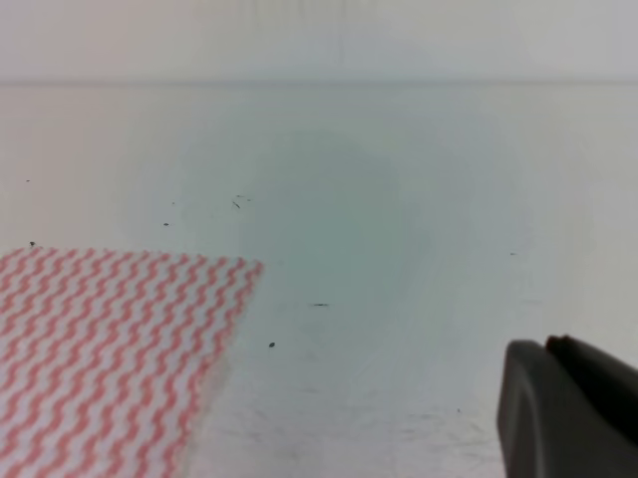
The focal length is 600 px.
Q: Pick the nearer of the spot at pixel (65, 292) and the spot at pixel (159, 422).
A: The spot at pixel (159, 422)
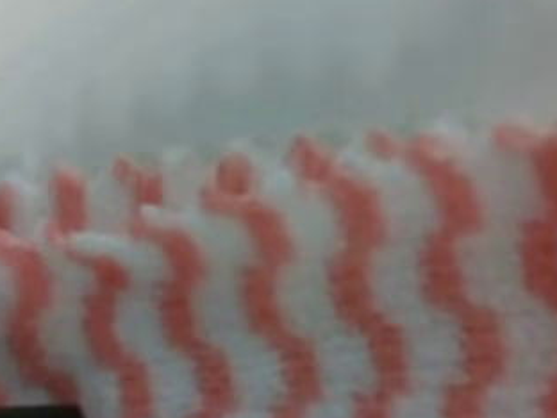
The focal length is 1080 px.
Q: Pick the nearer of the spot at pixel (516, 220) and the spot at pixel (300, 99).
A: The spot at pixel (516, 220)
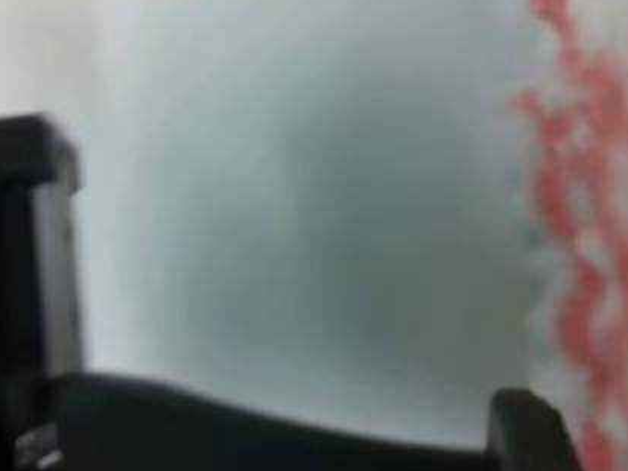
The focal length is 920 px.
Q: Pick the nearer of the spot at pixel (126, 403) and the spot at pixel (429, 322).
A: The spot at pixel (126, 403)
